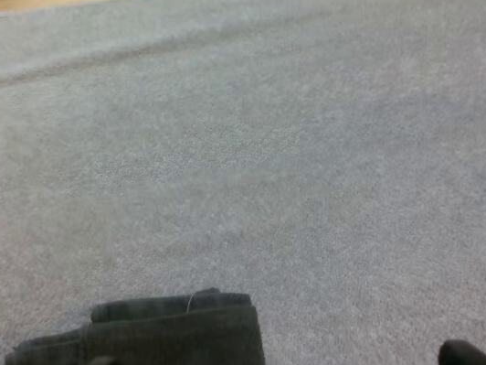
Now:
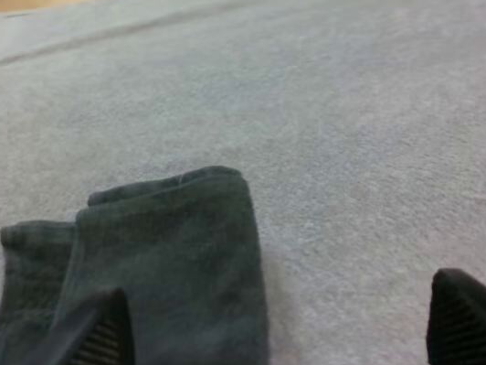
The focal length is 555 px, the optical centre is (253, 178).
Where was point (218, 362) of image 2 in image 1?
out of view
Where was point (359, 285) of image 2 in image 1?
out of view
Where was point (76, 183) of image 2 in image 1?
[75, 263]
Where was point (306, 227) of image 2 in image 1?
[308, 339]
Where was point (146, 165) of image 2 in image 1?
[147, 243]
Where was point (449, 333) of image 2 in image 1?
on the gripper
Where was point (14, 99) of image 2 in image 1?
out of view
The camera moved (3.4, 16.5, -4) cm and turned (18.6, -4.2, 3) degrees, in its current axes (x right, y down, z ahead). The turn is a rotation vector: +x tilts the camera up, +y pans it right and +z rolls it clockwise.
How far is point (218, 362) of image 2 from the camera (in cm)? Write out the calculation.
Match in image 1: out of view, so can't triangulate
Estimated depth ≈ 25.9 cm
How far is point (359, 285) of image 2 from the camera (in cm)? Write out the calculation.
Match in image 1: out of view, so can't triangulate
Estimated depth ≈ 30.0 cm
